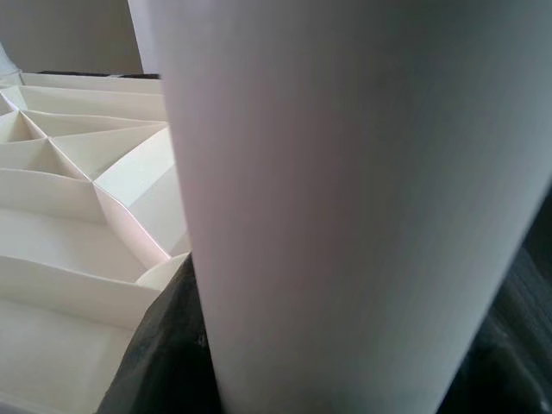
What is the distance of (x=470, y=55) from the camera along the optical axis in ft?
0.133

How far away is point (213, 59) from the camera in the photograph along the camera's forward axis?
4.8 cm

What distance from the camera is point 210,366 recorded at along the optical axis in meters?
0.060

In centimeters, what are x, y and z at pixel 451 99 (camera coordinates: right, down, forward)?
(2.1, -1.3, 4.3)

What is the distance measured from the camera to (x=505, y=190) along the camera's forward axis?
0.166ft

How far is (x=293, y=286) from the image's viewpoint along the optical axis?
0.185 ft

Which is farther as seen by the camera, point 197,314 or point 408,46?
point 197,314

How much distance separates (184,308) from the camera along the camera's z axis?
63 mm

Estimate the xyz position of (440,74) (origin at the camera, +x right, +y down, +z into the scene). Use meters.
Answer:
(0.019, -0.015, 0.041)

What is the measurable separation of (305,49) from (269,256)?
0.031m

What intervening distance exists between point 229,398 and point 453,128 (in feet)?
0.187

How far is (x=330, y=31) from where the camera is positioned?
41mm

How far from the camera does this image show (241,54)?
46mm

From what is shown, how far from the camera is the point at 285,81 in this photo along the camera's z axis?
4.4 cm

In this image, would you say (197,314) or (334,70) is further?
(197,314)

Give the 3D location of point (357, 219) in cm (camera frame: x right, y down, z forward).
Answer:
(1.1, 0.2, 4.9)

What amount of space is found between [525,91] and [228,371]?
0.061 metres

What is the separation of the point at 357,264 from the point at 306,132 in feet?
0.070

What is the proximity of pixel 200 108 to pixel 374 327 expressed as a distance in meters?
0.045
